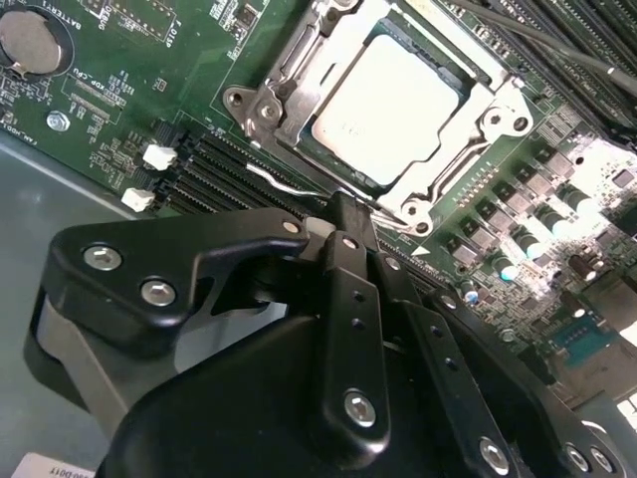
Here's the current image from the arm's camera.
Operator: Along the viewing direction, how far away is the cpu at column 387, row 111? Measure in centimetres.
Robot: 14.3 cm.
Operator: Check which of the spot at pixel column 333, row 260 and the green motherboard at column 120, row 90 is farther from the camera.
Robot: The green motherboard at column 120, row 90.
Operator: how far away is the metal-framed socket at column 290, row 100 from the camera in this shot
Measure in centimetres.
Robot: 14.2 cm.
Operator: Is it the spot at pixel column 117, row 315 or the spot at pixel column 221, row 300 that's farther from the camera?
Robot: The spot at pixel column 221, row 300.
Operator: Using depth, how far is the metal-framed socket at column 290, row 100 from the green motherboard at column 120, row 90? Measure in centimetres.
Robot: 6.5 cm.
